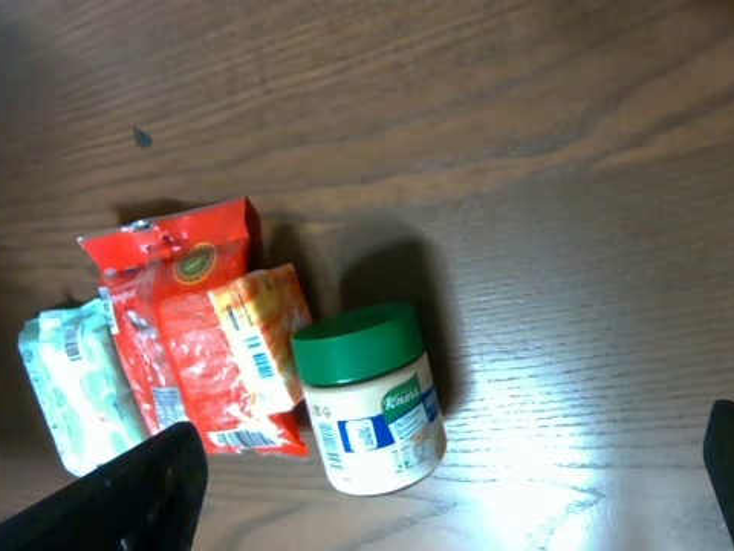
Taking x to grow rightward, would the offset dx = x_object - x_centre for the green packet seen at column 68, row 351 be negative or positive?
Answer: Negative
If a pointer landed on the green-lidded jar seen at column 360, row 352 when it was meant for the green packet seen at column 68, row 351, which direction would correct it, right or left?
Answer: Left
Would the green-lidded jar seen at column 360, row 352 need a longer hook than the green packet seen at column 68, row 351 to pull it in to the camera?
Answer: No
